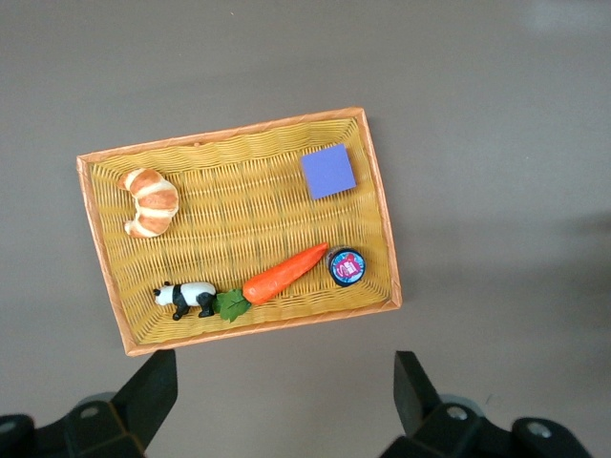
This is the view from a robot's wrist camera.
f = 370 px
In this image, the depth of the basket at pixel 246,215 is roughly 56.0 cm.
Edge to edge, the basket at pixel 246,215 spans 27.7 cm.
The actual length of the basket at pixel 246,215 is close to 39.6 cm.
